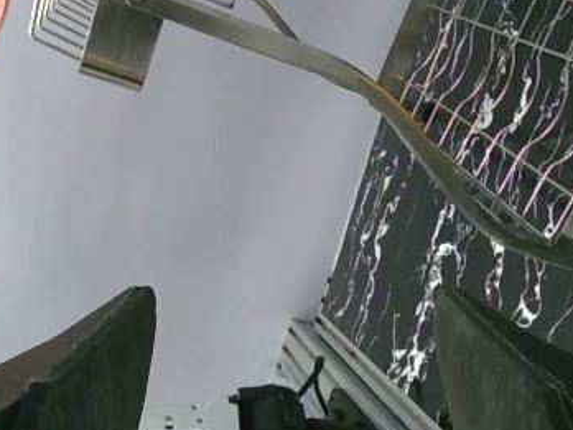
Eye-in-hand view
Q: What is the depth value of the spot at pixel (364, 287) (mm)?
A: 789mm
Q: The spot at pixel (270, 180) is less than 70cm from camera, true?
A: nope
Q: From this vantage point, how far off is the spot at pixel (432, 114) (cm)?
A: 72.9cm
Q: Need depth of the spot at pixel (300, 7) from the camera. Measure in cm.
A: 89.1cm
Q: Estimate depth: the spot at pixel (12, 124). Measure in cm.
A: 81.9cm
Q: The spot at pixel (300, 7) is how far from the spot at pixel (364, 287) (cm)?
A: 39.7cm
